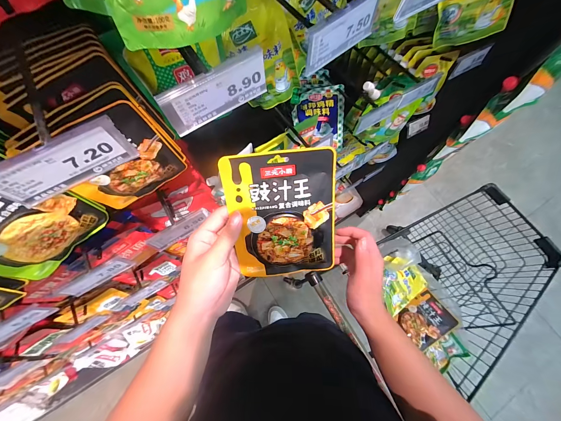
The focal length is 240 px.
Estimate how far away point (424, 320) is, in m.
0.691
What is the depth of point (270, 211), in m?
0.290
